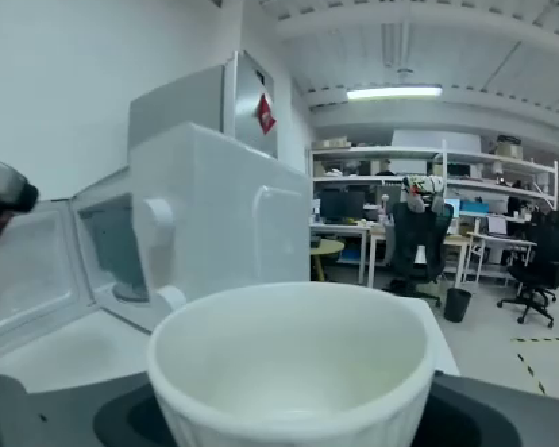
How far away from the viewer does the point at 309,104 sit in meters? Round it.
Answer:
3.4m
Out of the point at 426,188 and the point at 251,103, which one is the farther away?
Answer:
the point at 426,188
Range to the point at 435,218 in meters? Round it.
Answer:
1.5m
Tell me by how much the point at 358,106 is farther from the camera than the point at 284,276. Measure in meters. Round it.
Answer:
3.1m
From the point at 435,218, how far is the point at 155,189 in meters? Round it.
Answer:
1.9m
